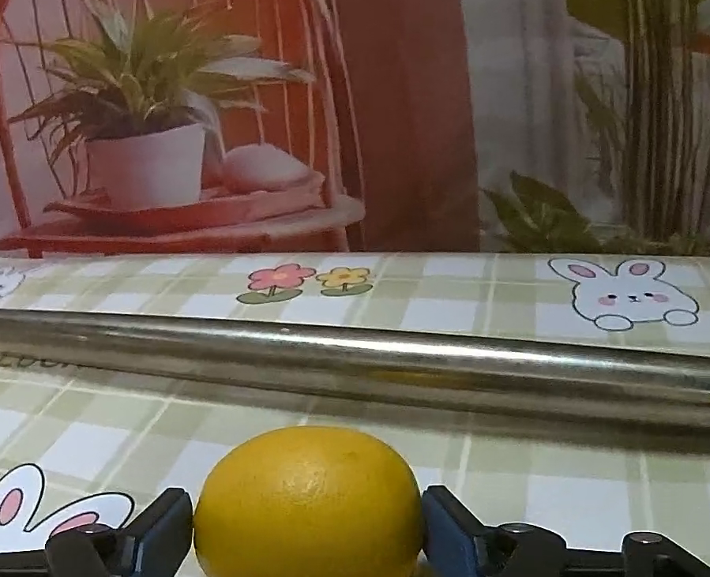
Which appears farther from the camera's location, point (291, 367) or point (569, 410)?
point (291, 367)

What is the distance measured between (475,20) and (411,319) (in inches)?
12.53

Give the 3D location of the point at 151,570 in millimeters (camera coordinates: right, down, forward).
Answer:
(-39, 53, 99)

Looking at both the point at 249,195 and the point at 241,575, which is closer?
the point at 241,575

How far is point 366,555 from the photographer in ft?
0.39

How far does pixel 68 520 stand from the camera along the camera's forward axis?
0.19m

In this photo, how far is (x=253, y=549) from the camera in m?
0.12

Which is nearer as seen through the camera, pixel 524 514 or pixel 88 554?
pixel 88 554

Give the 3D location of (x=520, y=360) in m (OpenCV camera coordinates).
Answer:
(0.060, 0.025, 0.205)

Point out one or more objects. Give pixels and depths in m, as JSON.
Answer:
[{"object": "lemon", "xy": [308, 526], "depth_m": 0.117}]

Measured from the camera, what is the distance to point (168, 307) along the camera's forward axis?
33.8 cm

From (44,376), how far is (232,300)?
0.12m

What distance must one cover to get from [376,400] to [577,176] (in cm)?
38.1

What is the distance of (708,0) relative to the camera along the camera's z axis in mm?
409

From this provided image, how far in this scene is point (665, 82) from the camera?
45.5 cm

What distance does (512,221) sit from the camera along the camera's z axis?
1.815 feet

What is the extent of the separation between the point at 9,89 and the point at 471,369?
2.025 feet

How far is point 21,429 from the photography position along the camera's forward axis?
0.796ft
